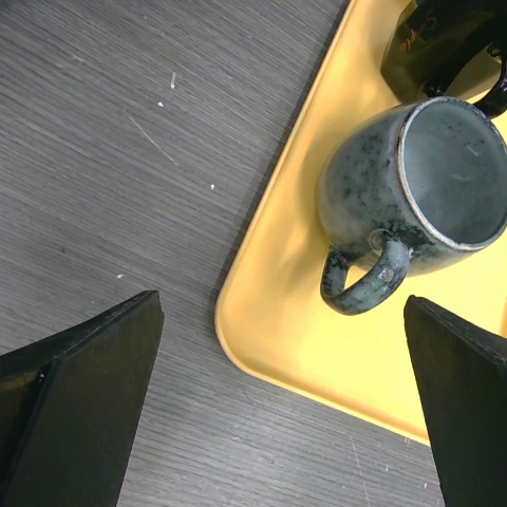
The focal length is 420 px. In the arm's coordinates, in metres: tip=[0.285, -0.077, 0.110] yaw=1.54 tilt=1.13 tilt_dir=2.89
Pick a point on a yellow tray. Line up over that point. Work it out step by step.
Yellow tray: at (280, 333)
Spot straight below the gripper: (215, 312)
Offset right in the picture: about 0.041 m
Offset up in the picture: about -0.011 m
Picture right, in the arm's axes = (cos(yaw), sin(yaw)) = (cos(1.54), sin(1.54)) = (0.031, 1.000)
Picture up, in the arm's axes = (-sin(yaw), cos(yaw)) = (-1.000, 0.031)
Move = offset right * picture right + offset up * picture up = 0.041 * (0.031, 1.000) + (-0.011) * (-1.000, 0.031) = (0.012, 0.041) m
Target = tip + move = (0.285, -0.077) + (0.012, 0.041) = (0.297, -0.036) m
Distance to move = sqrt(0.012^2 + 0.041^2) = 0.043 m
Already lined up (within 0.02 m)? 0.043 >= 0.02, so no
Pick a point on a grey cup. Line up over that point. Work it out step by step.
Grey cup: at (395, 206)
Spot straight below the gripper: (215, 312)
Offset right in the picture: about 0.062 m
Offset up in the picture: about 0.048 m
Picture right, in the arm's axes = (cos(yaw), sin(yaw)) = (cos(1.54), sin(1.54)) = (0.031, 1.000)
Picture up, in the arm's axes = (-sin(yaw), cos(yaw)) = (-1.000, 0.031)
Move = offset right * picture right + offset up * picture up = 0.062 * (0.031, 1.000) + 0.048 * (-1.000, 0.031) = (-0.046, 0.063) m
Target = tip + move = (0.285, -0.077) + (-0.046, 0.063) = (0.239, -0.014) m
Distance to move = sqrt((-0.046)^2 + 0.063^2) = 0.078 m
Already lined up (within 0.02 m)? 0.078 >= 0.02, so no
